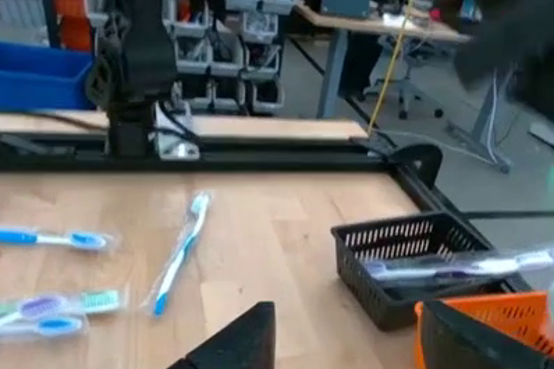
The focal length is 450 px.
1. How far is the green-and-white toothbrush @ column 98, row 302 from where the fingertips are? A rough figure will do.
32 centimeters
